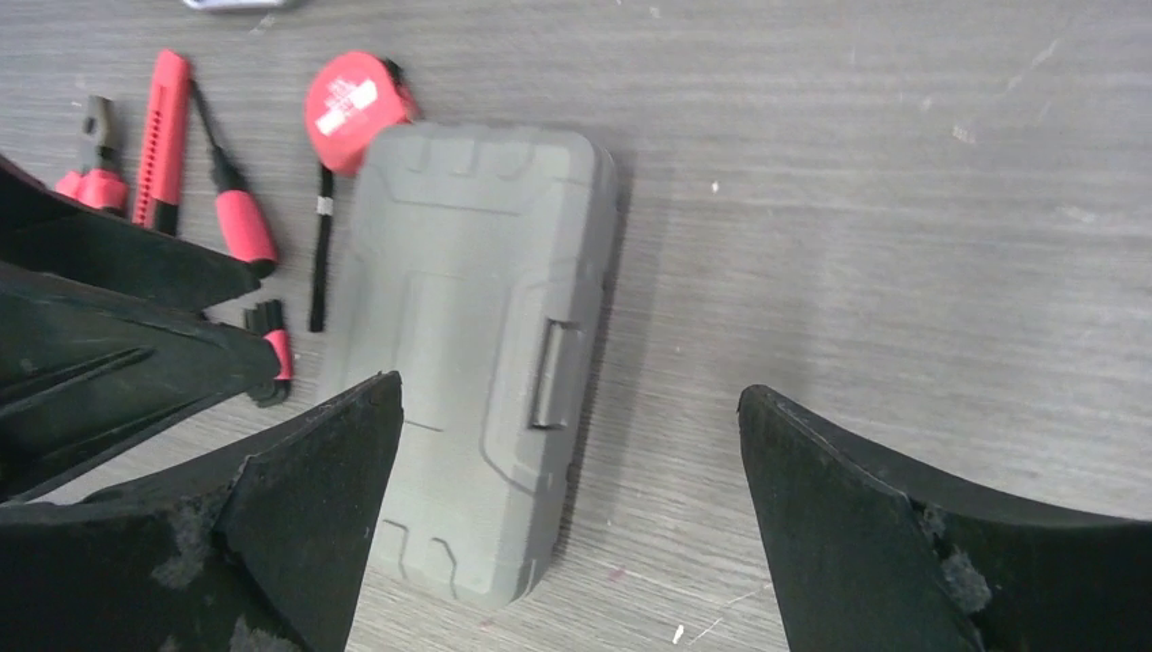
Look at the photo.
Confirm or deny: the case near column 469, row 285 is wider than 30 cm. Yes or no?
no
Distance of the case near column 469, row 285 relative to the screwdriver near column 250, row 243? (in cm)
16.9 cm
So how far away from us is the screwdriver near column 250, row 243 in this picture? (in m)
0.332 m
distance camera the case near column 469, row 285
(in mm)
245 mm
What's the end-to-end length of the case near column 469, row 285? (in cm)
19.4 cm
